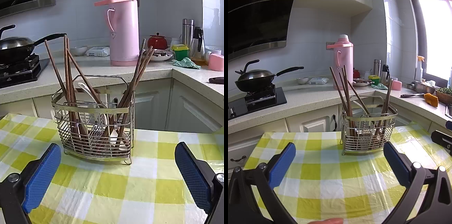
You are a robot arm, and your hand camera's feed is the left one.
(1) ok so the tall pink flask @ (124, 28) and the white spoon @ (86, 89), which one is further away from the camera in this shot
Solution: the tall pink flask
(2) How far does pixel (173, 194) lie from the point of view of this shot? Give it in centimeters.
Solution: 26.1 cm
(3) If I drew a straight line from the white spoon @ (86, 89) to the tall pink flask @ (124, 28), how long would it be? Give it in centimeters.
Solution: 40.8 cm
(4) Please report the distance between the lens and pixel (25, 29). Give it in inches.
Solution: 35.2 in
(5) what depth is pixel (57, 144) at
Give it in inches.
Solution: 16.1 in
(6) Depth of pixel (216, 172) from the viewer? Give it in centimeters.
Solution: 28.4 cm
